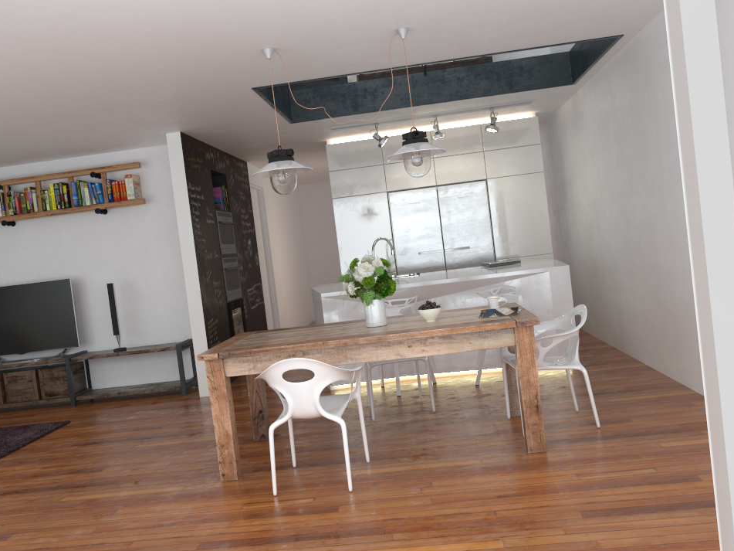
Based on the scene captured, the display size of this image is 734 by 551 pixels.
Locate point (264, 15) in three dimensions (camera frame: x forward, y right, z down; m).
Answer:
(3.62, -0.54, -1.38)

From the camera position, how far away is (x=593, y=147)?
21.1 ft

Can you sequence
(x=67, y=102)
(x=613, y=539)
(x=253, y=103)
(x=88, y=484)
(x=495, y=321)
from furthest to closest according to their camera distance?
(x=253, y=103), (x=67, y=102), (x=88, y=484), (x=495, y=321), (x=613, y=539)

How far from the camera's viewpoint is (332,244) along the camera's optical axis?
12.5m

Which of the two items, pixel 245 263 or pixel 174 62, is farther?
pixel 245 263

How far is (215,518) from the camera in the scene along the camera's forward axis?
3336 millimetres

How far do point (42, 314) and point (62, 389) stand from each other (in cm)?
79

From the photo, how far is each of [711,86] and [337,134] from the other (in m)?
6.07

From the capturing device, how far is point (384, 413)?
501 cm

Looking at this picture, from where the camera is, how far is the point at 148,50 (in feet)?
13.0

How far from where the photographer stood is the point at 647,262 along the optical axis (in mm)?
5274

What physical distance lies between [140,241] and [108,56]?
3.31 m

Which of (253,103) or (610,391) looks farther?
(253,103)

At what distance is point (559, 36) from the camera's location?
15.5ft

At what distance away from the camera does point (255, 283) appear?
858cm

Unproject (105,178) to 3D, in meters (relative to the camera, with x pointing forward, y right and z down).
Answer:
(6.88, -2.64, -0.98)

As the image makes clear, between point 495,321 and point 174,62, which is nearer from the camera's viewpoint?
point 495,321

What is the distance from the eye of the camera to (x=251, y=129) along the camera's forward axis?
6700 mm

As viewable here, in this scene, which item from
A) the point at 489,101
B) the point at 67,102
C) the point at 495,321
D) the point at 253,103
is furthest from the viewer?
the point at 489,101

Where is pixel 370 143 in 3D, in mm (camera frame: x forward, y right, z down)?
(7770, 43, -1500)

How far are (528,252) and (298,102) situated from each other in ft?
10.0

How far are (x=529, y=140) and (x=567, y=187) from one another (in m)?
0.68

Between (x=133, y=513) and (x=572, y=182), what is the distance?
5679 mm
